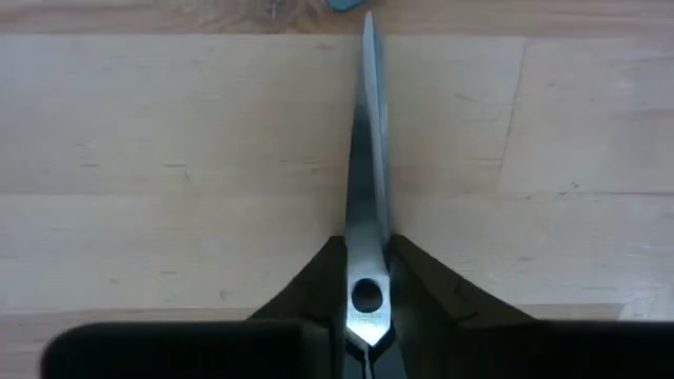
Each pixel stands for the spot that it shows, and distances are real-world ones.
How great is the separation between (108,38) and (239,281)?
7.6cm

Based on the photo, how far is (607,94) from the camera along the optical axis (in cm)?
9.0

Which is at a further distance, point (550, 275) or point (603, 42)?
point (550, 275)

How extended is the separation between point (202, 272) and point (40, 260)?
0.05 metres

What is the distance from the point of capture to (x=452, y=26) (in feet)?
0.27

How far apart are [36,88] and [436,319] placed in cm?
11.0

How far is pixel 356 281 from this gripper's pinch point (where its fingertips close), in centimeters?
1.4

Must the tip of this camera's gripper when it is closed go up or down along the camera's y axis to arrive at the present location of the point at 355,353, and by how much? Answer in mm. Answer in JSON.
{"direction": "down", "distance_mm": 28}

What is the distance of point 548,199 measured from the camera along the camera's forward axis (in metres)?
0.10

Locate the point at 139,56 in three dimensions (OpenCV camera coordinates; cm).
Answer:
(-5.0, -3.4, 8.4)

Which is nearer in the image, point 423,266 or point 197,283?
point 423,266

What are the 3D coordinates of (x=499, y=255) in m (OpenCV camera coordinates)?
(0.051, 0.020, 0.109)

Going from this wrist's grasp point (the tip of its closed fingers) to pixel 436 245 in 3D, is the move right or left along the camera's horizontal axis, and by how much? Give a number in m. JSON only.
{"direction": "right", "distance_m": 0.020}

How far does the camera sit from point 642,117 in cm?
9.3

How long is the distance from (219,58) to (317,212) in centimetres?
4.9

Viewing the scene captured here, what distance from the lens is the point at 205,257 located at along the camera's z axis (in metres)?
0.11

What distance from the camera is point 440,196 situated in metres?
0.10

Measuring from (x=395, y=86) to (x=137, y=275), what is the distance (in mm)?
98

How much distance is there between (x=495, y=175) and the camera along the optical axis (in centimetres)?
9.8

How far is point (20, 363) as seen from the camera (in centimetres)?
12.3

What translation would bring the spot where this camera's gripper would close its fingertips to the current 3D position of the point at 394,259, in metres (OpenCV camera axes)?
(0.005, -0.001, -0.018)

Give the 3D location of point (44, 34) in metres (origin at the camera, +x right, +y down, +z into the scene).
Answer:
(-0.071, -0.038, 0.081)

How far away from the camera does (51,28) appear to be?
81 mm

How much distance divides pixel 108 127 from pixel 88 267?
48 mm
